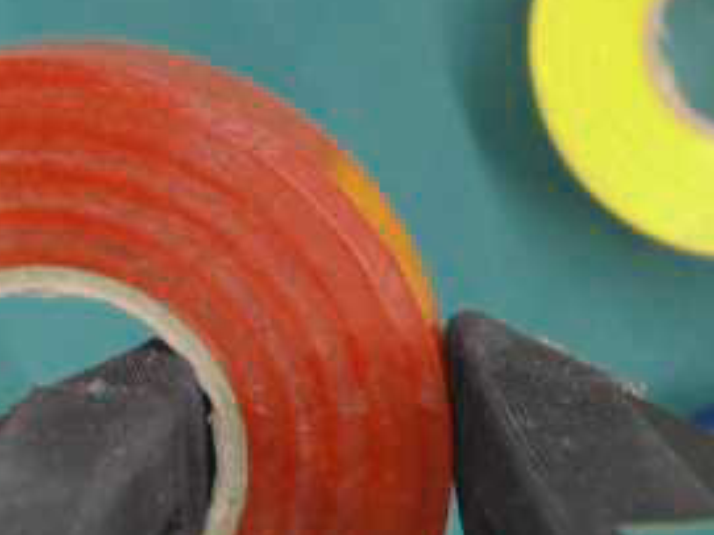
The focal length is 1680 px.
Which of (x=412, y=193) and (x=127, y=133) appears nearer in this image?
(x=127, y=133)

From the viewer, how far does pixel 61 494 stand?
102mm

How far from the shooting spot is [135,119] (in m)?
0.14

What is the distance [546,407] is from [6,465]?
0.04 metres

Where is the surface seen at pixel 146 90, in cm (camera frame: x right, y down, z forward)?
(-1.7, -1.5, 13.8)

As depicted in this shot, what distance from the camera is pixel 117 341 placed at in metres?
0.33

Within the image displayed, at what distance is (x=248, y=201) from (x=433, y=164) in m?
0.18

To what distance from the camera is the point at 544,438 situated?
113 mm

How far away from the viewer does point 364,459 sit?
14.6 centimetres

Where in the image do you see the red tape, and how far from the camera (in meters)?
(35,251), 0.142 meters

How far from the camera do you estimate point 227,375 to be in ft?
0.47

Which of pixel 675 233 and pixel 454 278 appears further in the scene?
pixel 454 278

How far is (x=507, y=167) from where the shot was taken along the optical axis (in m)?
0.32

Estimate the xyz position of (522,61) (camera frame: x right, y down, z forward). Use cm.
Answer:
(3.1, -3.8, 31.2)

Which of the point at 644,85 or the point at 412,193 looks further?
the point at 412,193

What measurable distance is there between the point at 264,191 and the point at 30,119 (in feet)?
0.07

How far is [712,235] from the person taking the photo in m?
0.29

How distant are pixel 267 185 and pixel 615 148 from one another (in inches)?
6.44
